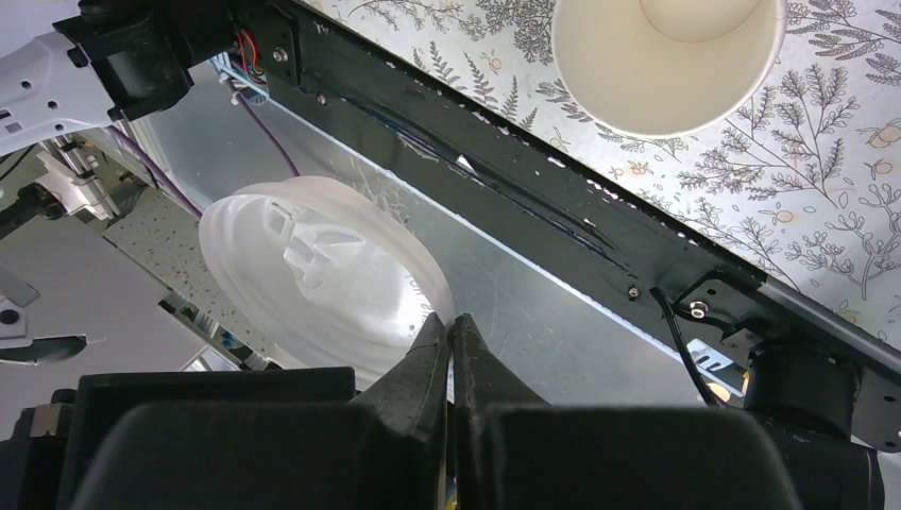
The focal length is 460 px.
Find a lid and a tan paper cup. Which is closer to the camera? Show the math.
Lid: at (323, 270), depth ≈ 16.7 cm
Tan paper cup: at (658, 85), depth ≈ 23.2 cm
Comparison: 16.7 < 23.2
Answer: lid
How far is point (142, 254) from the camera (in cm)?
232.9
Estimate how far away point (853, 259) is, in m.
0.288
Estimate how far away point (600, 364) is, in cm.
50.6
